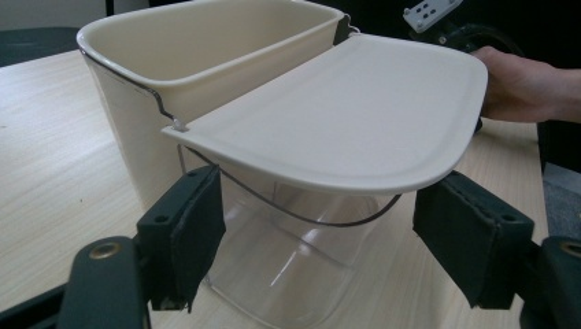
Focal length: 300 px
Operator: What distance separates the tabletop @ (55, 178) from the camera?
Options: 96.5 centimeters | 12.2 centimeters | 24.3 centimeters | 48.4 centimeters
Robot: 24.3 centimeters
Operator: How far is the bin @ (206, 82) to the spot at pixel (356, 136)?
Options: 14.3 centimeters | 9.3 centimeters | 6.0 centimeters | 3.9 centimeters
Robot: 6.0 centimeters
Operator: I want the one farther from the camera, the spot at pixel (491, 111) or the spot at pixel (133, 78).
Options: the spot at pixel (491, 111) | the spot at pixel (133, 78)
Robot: the spot at pixel (491, 111)
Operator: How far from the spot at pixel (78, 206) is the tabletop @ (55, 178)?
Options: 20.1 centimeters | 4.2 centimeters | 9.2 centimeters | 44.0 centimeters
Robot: 4.2 centimeters
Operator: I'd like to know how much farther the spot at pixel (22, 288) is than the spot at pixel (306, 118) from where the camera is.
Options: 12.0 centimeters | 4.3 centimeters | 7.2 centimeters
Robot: 7.2 centimeters
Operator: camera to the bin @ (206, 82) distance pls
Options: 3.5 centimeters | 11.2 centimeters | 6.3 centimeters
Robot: 11.2 centimeters
